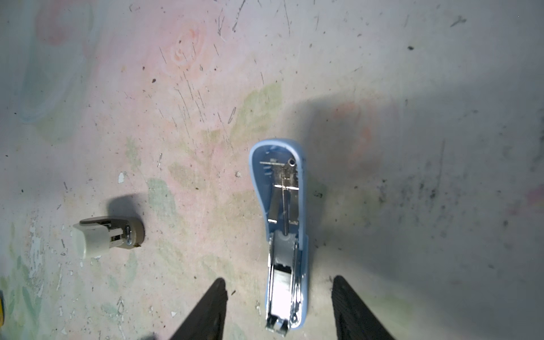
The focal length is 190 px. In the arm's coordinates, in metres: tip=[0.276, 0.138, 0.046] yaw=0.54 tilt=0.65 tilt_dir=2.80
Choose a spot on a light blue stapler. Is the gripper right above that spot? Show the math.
Light blue stapler: pixel (276, 156)
Where the gripper would land: (288, 271)
Error right in the image ≈ 0.002 m
Error up in the image ≈ 0.060 m
Image right, in the arm's axes = (cos(yaw), sin(yaw)) = (cos(0.54), sin(0.54)) = (0.858, 0.514)
Image up, in the arm's axes = (-sin(yaw), cos(yaw)) = (-0.514, 0.858)
Move = error right × image right + error up × image up = 0.002 × (0.858, 0.514) + 0.060 × (-0.514, 0.858) = (-0.029, 0.053) m
New position = tip + move = (0.276, 0.138) + (-0.029, 0.053) = (0.247, 0.191) m
Distance to move = √((-0.029)² + 0.053²) = 0.060 m
Lined up (within 0.02 m)? 0.060 ≥ 0.02, so no
